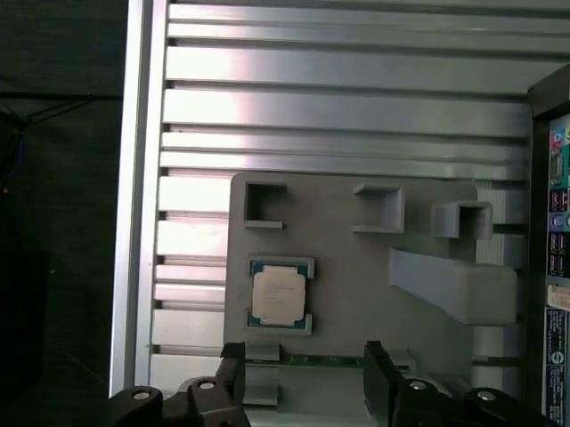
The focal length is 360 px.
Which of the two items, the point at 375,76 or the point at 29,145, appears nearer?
the point at 375,76

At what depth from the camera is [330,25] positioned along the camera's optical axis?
1.058 feet

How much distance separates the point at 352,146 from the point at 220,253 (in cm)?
15.3

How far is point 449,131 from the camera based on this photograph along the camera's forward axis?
31.9cm

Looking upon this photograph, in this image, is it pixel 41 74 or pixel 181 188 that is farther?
pixel 41 74

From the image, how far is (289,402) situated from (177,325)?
0.390ft

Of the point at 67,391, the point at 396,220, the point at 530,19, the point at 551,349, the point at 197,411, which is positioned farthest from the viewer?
the point at 67,391

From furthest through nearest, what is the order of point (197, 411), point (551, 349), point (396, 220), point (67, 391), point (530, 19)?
point (67, 391) > point (530, 19) > point (551, 349) > point (396, 220) > point (197, 411)

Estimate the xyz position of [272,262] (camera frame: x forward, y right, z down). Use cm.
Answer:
(30.0, -1.0, 3.9)

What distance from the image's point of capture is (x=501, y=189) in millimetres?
318

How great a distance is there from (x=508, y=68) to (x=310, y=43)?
183 millimetres

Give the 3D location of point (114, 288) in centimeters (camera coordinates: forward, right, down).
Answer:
(31.5, -15.1, 6.4)

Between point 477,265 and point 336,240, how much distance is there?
5.70 inches

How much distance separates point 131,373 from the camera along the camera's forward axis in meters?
0.314

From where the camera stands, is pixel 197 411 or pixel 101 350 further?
pixel 101 350

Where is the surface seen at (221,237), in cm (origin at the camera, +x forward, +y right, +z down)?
(31.7, -5.5, 1.8)

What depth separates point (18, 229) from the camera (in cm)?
116.5

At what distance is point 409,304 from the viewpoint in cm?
30.8

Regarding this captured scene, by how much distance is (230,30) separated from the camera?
1.059 ft

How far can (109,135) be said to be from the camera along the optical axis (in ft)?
3.870

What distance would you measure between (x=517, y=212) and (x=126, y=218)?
352 millimetres

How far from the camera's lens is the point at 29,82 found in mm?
1192

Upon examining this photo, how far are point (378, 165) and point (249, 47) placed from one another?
6.30 inches
